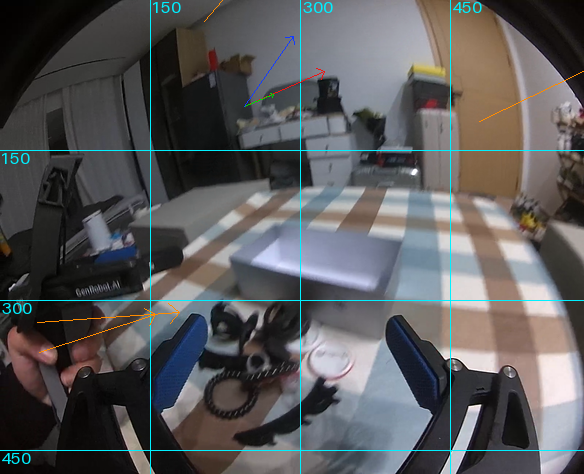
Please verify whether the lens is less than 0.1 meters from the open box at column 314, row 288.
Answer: nope
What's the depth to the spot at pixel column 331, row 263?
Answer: The camera is 0.30 meters from the spot at pixel column 331, row 263.
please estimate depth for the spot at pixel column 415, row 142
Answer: It's about 1.52 meters away.
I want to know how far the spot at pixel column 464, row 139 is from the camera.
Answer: I'd say 1.44 meters.
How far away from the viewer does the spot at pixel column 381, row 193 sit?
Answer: 0.57 meters, roughly.
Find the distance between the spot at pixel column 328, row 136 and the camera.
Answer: Looks like 1.53 meters.
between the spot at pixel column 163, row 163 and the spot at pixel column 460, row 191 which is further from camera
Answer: My answer is the spot at pixel column 163, row 163.
